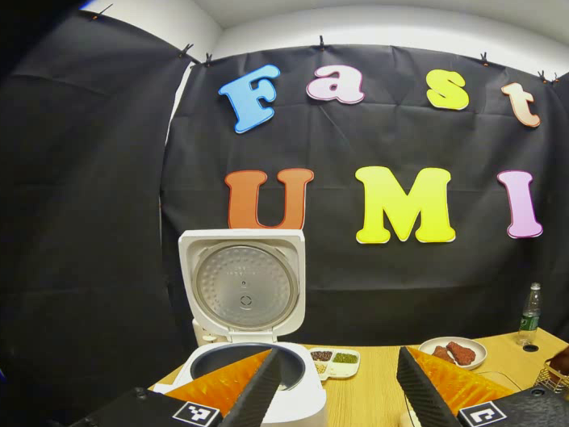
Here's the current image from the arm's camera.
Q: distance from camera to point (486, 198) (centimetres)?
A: Approximately 67.5 centimetres.
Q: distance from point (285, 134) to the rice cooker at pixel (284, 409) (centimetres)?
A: Approximately 88.5 centimetres.
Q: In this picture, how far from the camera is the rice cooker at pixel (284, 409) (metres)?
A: Approximately 0.214 metres.
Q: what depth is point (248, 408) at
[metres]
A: Approximately 0.079 metres.
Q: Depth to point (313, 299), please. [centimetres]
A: Approximately 78.4 centimetres.
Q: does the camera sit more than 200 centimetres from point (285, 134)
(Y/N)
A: N.
